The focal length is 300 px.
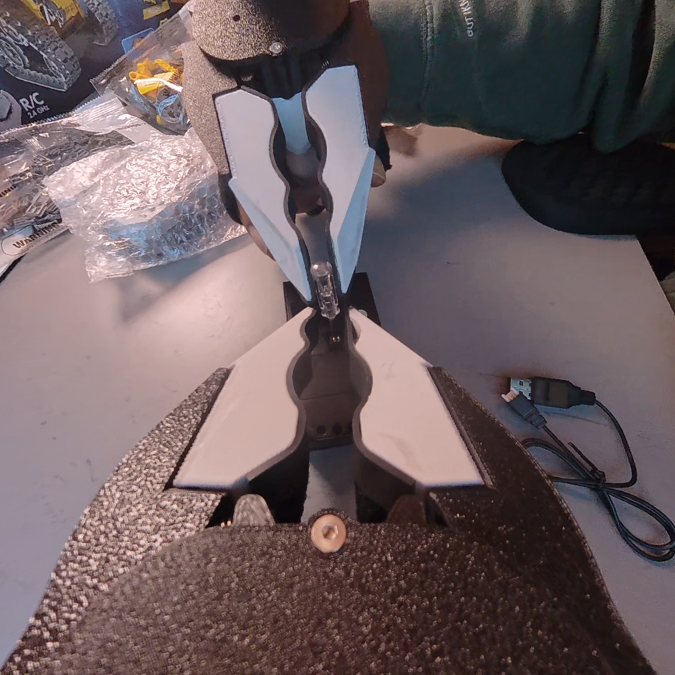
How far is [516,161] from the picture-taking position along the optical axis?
11.33 inches

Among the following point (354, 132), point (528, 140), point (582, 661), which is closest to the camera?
point (582, 661)

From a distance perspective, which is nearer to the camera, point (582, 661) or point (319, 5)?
point (582, 661)

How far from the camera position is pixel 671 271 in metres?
0.246

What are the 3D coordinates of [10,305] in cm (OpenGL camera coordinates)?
(-23.1, 2.2, -21.4)

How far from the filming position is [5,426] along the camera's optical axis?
0.565 feet

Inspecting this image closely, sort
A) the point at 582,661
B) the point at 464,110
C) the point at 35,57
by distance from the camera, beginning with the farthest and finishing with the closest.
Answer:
the point at 35,57 > the point at 464,110 > the point at 582,661

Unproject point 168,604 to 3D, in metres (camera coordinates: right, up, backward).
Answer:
(-0.025, -0.039, -0.043)

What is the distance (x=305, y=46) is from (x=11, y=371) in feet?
0.814

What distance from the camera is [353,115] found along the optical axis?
13.2 centimetres

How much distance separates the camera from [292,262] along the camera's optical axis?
0.131m

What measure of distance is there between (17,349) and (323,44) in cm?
25.2

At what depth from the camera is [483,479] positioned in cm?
6.5

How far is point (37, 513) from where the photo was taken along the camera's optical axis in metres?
0.151

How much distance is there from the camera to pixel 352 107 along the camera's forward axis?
0.435 ft

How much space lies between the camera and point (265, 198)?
0.131m

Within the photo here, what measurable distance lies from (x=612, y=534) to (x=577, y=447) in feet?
0.136

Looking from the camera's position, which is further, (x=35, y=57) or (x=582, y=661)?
(x=35, y=57)

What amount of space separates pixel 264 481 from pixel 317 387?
0.112m

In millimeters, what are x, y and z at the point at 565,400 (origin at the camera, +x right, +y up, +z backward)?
(132, -37, -175)

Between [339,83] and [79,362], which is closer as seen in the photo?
[339,83]

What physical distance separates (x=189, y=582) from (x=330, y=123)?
0.518 ft

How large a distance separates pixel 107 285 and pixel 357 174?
20.5 cm
